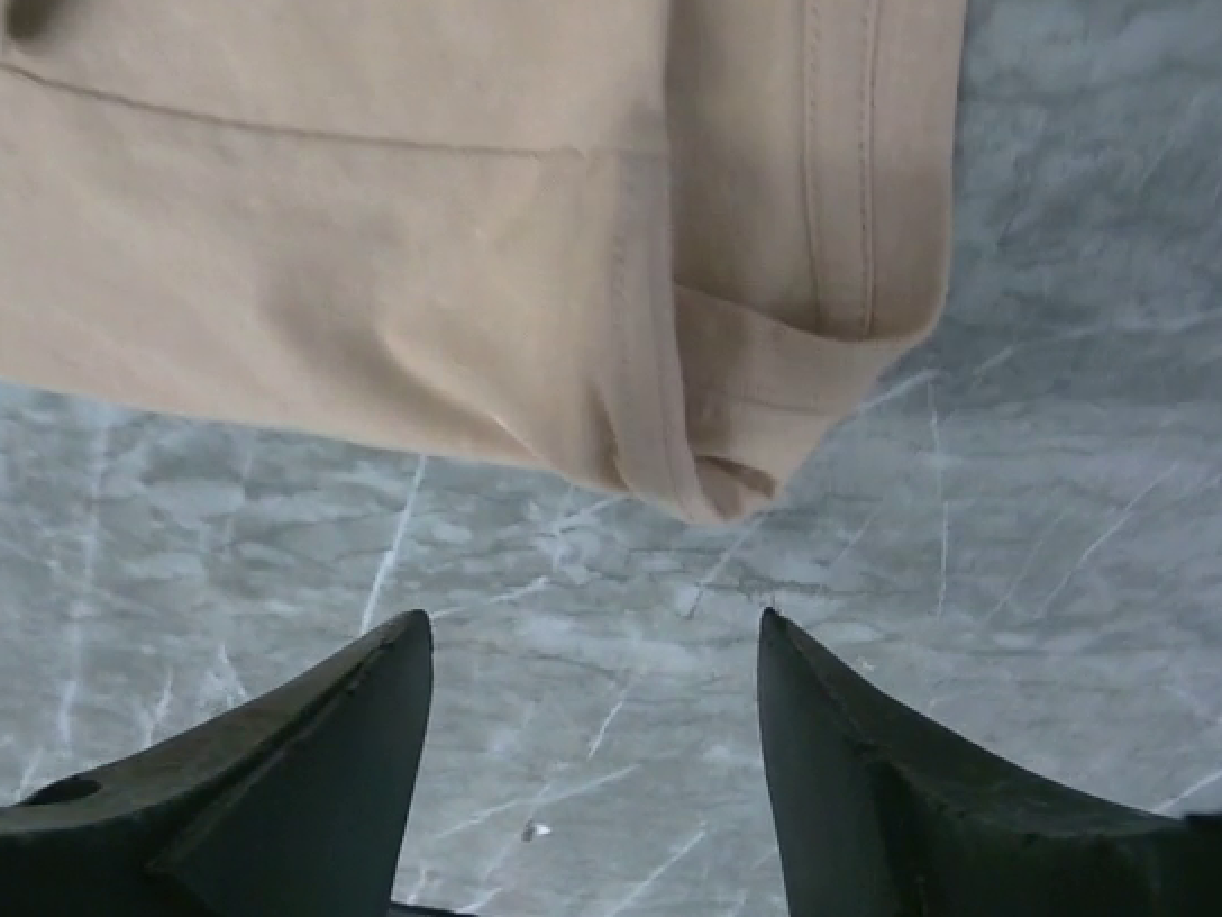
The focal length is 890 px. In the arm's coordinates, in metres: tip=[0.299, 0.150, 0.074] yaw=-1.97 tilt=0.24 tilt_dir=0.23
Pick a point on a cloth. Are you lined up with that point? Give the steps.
Cloth: pixel (607, 237)
Spot straight below the gripper: (626, 491)
Error right in the image ≈ -0.005 m
Error up in the image ≈ 0.050 m
Image right, in the arm's axes = (cos(yaw), sin(yaw)) = (cos(-1.97), sin(-1.97)) = (-0.389, -0.921)
Image up, in the arm's axes = (-sin(yaw), cos(yaw)) = (0.921, -0.389)
Move = error right × image right + error up × image up = -0.005 × (-0.389, -0.921) + 0.050 × (0.921, -0.389) = (0.048, -0.015) m
Target = tip + move = (0.299, 0.150) + (0.048, -0.015) = (0.347, 0.135) m
Length of the move = √(0.048² + (-0.015)²) = 0.050 m
Lined up (within 0.02 m)? 0.050 ≥ 0.02, so no
